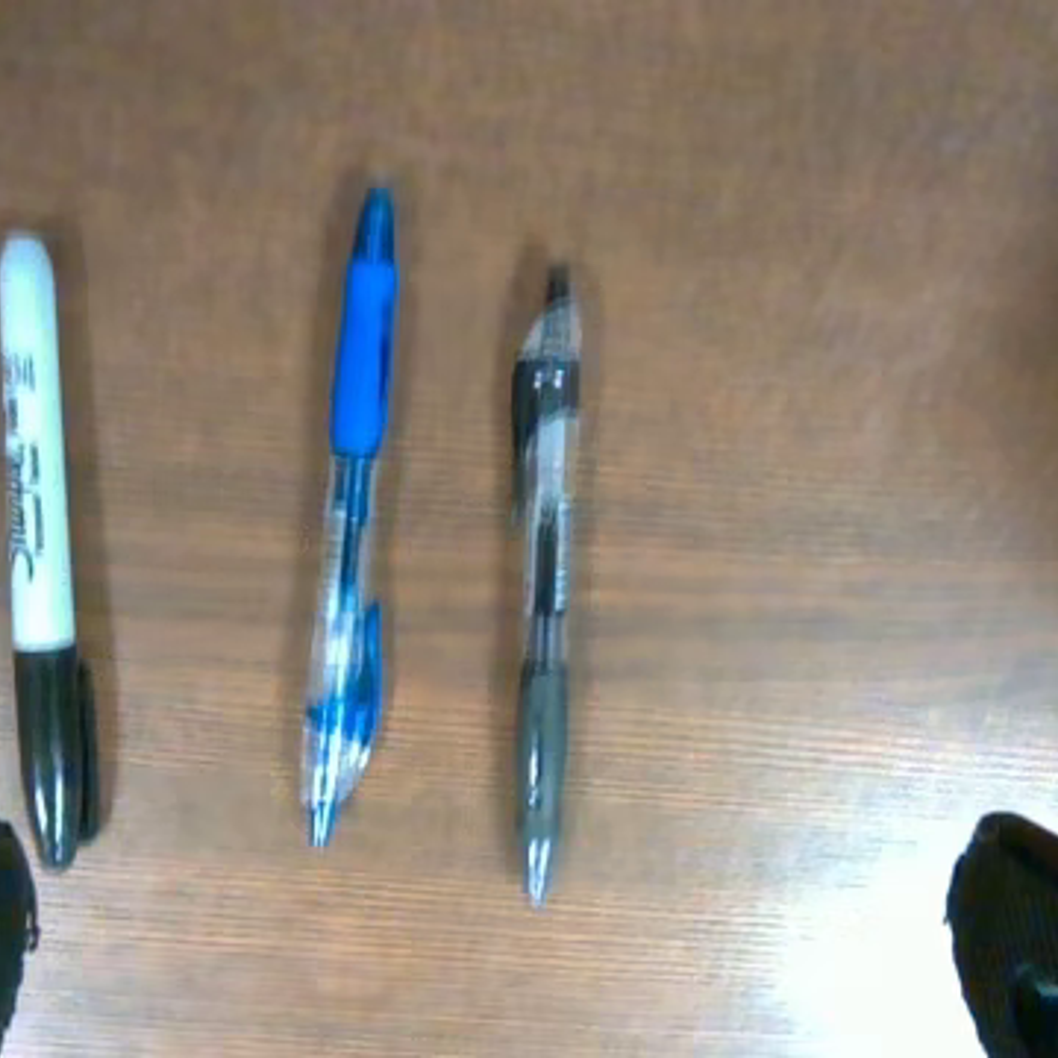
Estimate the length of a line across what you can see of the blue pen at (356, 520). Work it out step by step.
True size ≈ 14.2 cm
Opposite edges: (335, 825), (380, 189)
Apparent size = sqrt((380 - 335)^2 + (825 - 189)^2) = 638 px
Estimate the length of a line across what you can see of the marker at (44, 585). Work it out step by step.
True size ≈ 13.6 cm
Opposite edges: (15, 233), (67, 863)
Apparent size = sqrt((67 - 15)^2 + (863 - 233)^2) = 632 px
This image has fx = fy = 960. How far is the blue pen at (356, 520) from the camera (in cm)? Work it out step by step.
Distance = focal length * true size / apparent size = 960 * 14.2 / 638 = 21.4 cm
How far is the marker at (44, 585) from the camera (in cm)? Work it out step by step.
Distance = focal length * true size / apparent size = 960 * 13.6 / 632 = 20.7 cm
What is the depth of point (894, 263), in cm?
21.8
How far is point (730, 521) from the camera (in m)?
0.221
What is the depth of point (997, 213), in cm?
21.9
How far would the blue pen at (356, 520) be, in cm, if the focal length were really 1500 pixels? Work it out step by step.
Distance = focal length * true size / apparent size = 1500 * 14.2 / 638 = 33.4 cm
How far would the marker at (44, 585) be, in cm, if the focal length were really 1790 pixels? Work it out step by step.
Distance = focal length * true size / apparent size = 1790 * 13.6 / 632 = 38.5 cm
